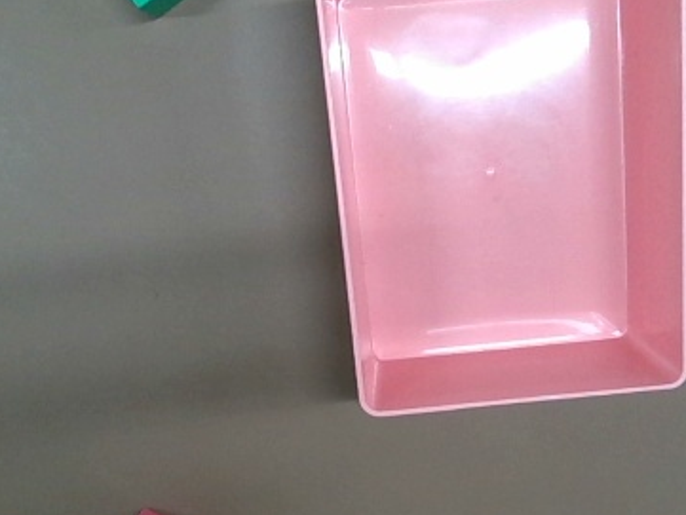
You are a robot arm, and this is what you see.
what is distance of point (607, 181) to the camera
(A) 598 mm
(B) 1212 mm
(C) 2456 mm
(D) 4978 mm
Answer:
A
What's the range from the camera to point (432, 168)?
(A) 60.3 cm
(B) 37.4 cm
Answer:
A
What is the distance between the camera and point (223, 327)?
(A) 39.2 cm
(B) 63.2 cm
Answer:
B
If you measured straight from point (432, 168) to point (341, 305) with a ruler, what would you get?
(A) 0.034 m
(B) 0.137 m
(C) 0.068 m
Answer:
B
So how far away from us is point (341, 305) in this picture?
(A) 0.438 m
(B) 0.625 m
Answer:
B
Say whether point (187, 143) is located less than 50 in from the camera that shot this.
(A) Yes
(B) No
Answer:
A
